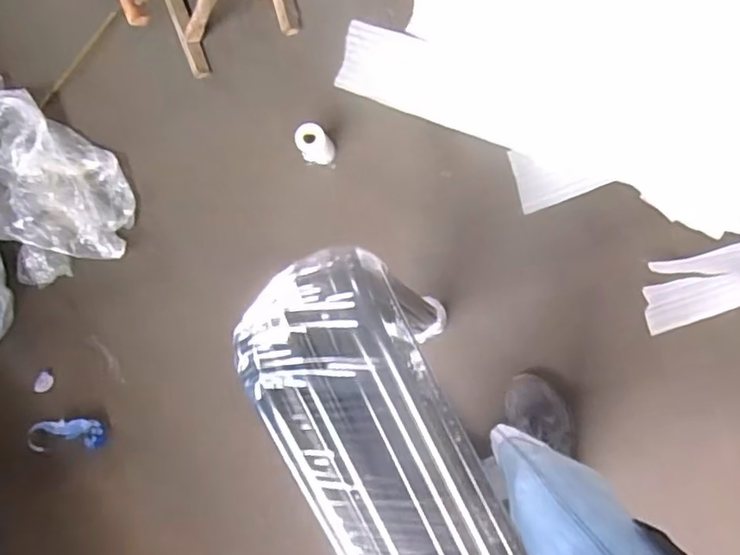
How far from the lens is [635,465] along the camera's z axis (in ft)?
3.268

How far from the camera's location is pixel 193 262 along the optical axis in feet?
3.918

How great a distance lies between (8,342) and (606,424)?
1.154 meters

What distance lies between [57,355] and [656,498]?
1134mm

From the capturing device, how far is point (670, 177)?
1075 mm

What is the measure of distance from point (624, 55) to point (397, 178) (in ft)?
1.519

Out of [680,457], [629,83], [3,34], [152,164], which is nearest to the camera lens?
[680,457]

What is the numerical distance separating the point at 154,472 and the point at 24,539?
312mm

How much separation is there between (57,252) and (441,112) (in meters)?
0.784

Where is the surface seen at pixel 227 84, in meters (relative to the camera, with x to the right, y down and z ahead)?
(-0.279, -0.377, 1.206)

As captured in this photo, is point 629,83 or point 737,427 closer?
point 737,427

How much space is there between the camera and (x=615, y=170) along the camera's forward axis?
3.584ft

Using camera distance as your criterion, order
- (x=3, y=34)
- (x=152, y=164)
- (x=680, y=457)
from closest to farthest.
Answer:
(x=680, y=457) < (x=152, y=164) < (x=3, y=34)

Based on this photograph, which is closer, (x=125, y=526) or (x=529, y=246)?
(x=529, y=246)

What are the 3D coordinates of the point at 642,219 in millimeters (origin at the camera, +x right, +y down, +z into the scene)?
(473, -101, 1068)

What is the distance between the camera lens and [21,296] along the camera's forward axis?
1.249 m

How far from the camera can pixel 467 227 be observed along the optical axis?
112.0 centimetres

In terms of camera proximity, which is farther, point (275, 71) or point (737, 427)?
point (275, 71)

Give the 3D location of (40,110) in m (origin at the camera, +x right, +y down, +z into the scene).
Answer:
(-0.652, -0.331, 1.221)

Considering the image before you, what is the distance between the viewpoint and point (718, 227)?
1.055 metres

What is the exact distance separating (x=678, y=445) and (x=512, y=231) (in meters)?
0.440

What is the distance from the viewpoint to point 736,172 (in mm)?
1057

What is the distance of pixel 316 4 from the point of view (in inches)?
46.27
